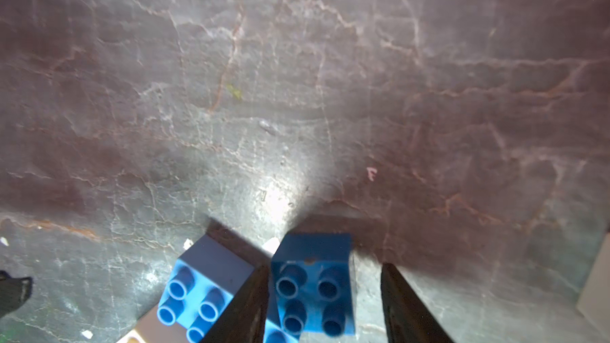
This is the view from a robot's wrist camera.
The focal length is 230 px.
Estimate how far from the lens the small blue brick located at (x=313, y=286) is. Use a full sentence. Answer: The picture puts the small blue brick located at (x=313, y=286) at a depth of 9.1 centimetres.
